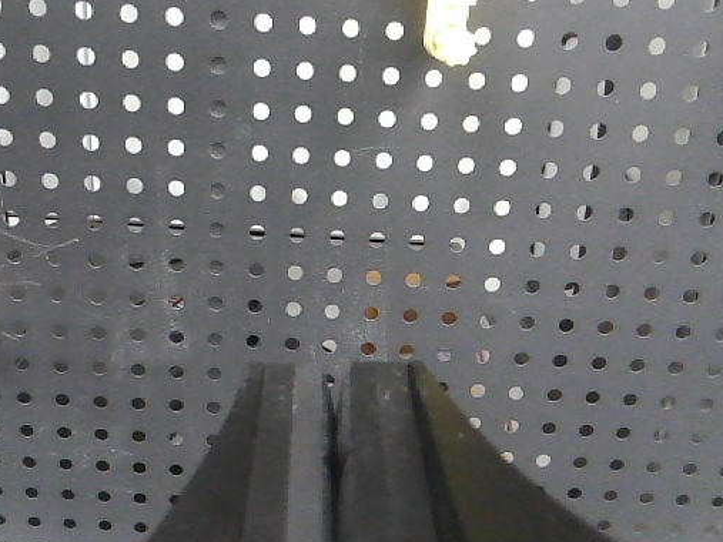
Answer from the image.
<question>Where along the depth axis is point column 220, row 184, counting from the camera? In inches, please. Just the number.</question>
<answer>10.7</answer>
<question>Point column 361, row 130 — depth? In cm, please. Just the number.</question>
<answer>26.3</answer>
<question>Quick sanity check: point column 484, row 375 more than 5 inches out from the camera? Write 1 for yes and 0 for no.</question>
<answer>1</answer>
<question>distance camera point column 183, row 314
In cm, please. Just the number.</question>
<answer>28.8</answer>
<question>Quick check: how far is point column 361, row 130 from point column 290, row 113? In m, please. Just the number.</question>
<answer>0.027</answer>
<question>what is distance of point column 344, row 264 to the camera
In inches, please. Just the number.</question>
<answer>11.1</answer>
